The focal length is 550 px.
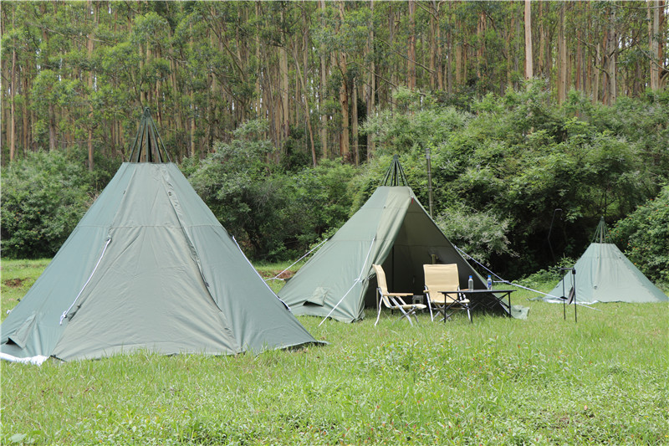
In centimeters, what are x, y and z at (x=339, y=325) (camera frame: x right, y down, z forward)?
(7, 153, 822)

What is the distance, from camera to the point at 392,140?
18.9m

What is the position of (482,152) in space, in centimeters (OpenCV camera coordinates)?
(414, -196, 1526)

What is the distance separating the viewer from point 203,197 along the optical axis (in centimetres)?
2027

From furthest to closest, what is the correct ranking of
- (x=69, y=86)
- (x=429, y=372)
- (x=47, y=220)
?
1. (x=69, y=86)
2. (x=47, y=220)
3. (x=429, y=372)

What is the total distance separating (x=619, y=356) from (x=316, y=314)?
461cm

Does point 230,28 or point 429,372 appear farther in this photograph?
point 230,28

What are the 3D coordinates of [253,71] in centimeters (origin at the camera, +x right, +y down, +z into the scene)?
(-420, -787, 2841)

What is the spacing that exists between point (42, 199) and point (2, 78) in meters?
20.6

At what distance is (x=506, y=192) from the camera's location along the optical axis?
48.4 ft

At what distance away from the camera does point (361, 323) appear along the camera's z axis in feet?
27.7

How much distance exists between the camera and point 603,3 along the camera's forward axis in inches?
720

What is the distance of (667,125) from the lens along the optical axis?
638 inches

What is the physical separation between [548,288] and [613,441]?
32.7 ft

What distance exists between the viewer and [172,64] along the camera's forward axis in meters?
30.3

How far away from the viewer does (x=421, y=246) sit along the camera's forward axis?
35.9ft

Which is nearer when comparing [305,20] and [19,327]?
[19,327]

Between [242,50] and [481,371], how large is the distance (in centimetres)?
2763

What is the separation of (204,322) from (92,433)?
2.51 meters

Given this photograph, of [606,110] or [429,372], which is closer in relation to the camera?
[429,372]

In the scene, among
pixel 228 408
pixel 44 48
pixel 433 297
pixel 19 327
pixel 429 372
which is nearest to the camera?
pixel 228 408

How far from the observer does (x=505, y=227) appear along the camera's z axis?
14055mm

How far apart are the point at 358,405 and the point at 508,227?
38.9 ft
